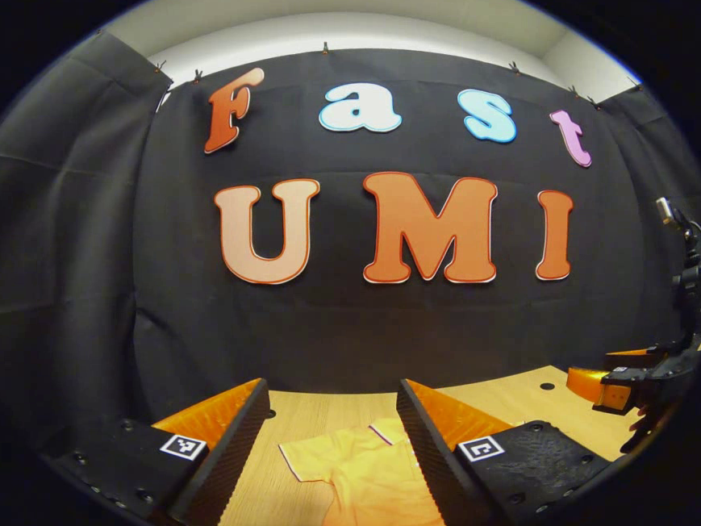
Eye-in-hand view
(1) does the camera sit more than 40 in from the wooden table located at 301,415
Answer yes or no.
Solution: no
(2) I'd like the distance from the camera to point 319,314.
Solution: 26.4 in
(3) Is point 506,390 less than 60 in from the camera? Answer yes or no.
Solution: yes
